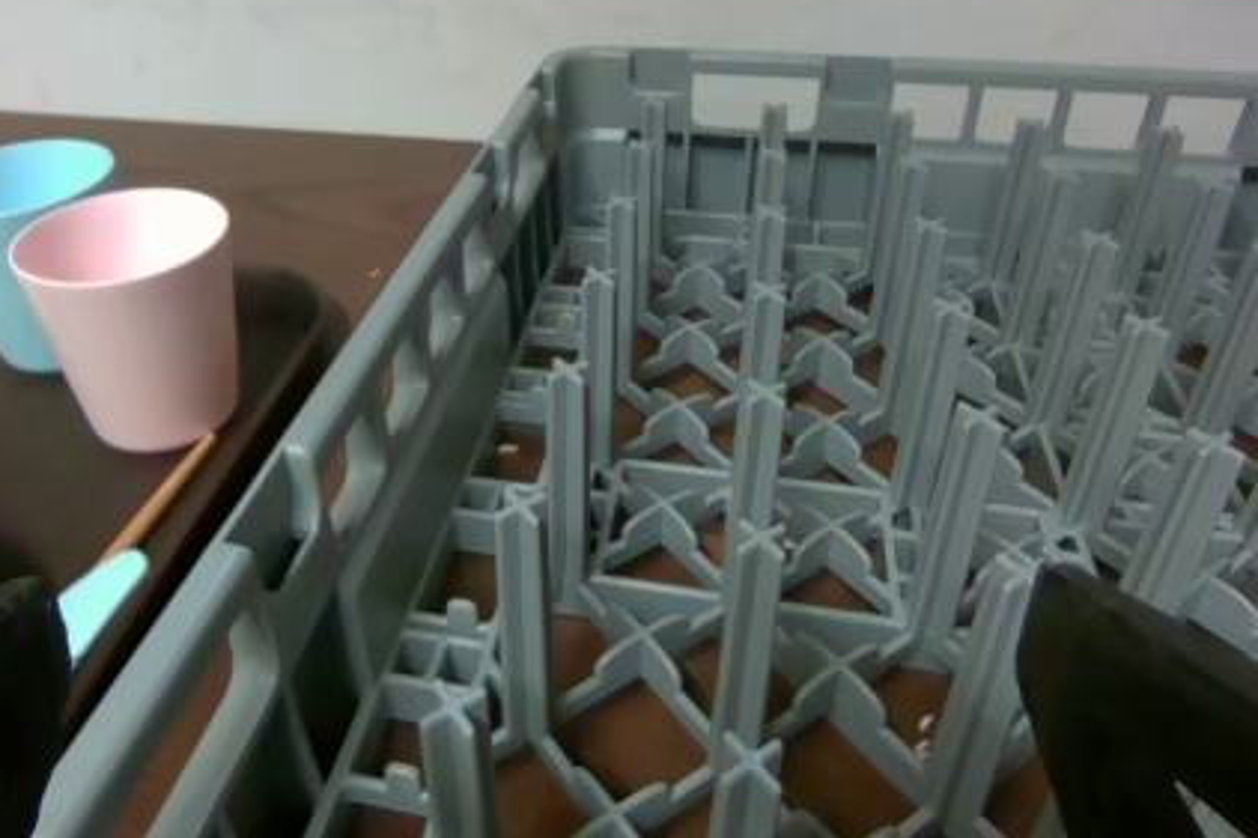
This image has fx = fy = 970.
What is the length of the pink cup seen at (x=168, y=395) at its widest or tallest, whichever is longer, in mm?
About 101 millimetres
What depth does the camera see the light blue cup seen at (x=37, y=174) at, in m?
About 0.424 metres
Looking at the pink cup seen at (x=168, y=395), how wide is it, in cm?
About 6.6 centimetres
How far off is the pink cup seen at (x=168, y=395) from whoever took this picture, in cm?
About 35.8 centimetres
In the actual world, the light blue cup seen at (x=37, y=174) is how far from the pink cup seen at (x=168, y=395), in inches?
About 5.5 inches
